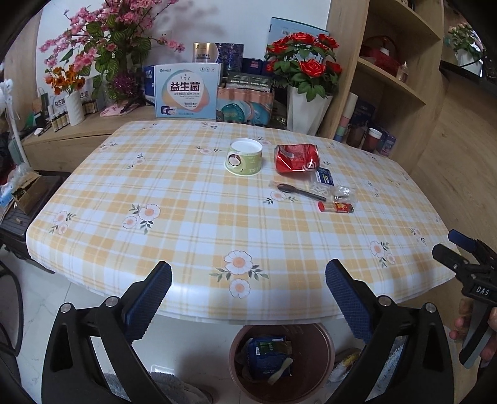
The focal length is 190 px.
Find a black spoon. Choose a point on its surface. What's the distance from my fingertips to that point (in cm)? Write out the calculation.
Where the fingertips would meet: pixel (246, 256), depth: about 13.1 cm
Black spoon: pixel (300, 191), depth: about 38.1 cm
Ahead = object depth - fingertip depth = 38.1 - 13.1 = 25.0 cm
Right of the fingertips: about 10.9 cm
Down from the fingertips: about -6.5 cm
Straight-line distance = sqrt(ahead^2 + right^2 + down^2) = sqrt(25.0^2 + 10.9^2 + (-6.5)^2) = 28.0 cm
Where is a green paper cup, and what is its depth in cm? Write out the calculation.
Location: (244, 157)
Edge pixels: (227, 153), (262, 160)
Span in the image = sqrt((262 - 227)^2 + (160 - 153)^2) = 36 px
Real span: about 7.5 cm
Distance from the camera = focal length * real span / span in the image = 190 * 7.5 / 36 = 39.6 cm
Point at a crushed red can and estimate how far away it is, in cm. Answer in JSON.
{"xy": [297, 158], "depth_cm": 41.0}
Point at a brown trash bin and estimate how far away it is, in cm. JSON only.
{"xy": [323, 342], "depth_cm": 37.5}
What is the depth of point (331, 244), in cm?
30.1
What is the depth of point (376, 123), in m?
0.796
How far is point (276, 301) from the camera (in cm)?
22.6
